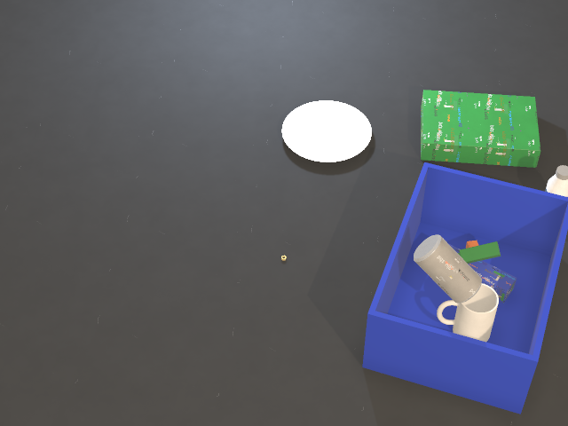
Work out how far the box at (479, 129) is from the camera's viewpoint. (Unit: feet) In camera coordinates, the box at (479, 129) has a depth of 7.4 ft.
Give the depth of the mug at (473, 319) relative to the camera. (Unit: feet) In camera coordinates, the mug at (473, 319) has a depth of 6.1 ft.
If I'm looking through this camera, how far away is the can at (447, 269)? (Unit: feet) The can at (447, 269) has a depth from the camera of 5.9 ft.
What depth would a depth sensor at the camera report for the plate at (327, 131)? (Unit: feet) From the lens, the plate at (327, 131) is about 7.6 ft away.
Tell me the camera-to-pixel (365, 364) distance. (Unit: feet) Pixel (365, 364) sits 6.1 ft from the camera.
